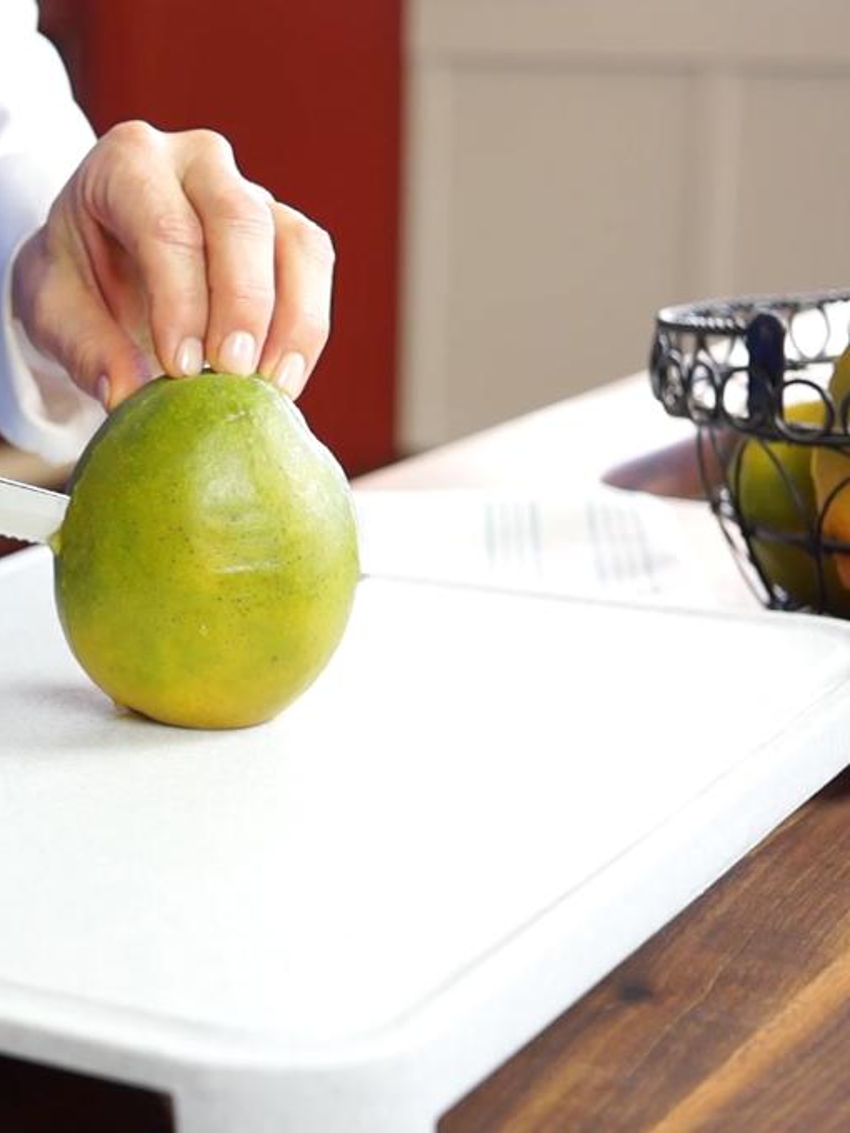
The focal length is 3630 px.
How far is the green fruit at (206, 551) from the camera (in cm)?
103.8
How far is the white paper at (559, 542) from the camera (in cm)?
136.5
